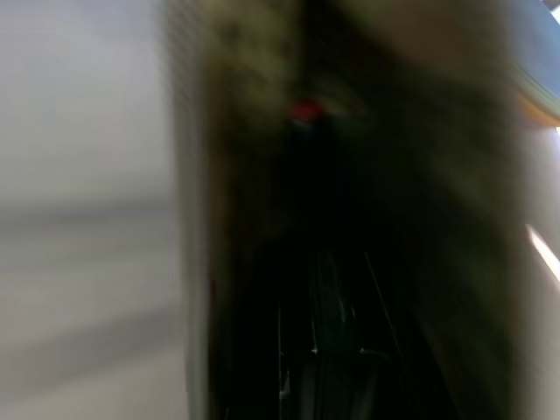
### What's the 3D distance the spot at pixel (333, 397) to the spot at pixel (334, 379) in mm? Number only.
3

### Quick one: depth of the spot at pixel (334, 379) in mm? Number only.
55

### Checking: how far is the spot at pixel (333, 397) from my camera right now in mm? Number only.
55

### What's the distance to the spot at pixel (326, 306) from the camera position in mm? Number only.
58

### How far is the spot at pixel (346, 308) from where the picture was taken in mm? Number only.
58

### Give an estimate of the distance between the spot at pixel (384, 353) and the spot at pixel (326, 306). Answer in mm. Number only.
12

